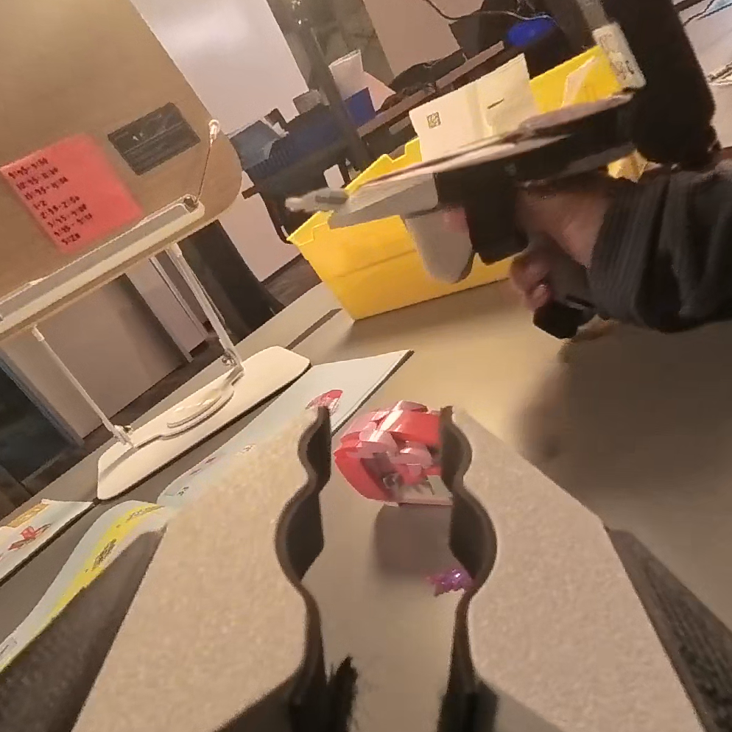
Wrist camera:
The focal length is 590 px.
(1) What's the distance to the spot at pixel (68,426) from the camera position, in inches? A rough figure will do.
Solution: 154 in
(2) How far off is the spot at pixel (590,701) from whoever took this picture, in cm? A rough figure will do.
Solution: 6 cm
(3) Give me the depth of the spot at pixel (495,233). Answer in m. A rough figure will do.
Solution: 0.31 m
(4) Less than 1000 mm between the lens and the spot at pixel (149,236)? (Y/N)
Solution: Y
